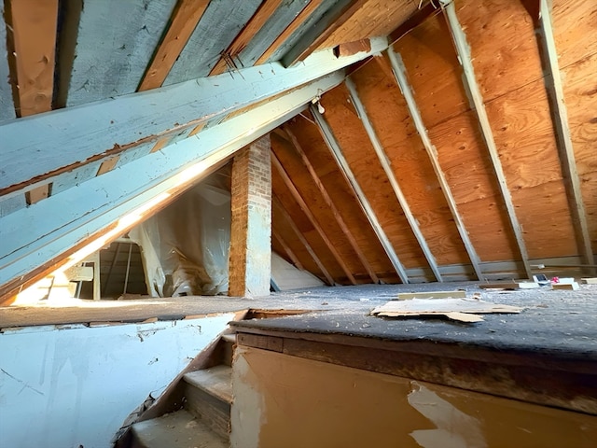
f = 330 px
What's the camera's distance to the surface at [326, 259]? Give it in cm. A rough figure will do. Estimated at 474 cm.
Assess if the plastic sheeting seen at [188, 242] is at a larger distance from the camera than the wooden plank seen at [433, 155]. Yes.
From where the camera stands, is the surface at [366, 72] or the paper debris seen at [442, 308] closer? The paper debris seen at [442, 308] is in front.
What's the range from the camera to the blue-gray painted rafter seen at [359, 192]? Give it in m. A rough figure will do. Its depth is about 3.60 m.
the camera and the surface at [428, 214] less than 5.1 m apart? Yes.
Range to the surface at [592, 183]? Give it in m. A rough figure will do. I'd estimate 2.65 m.
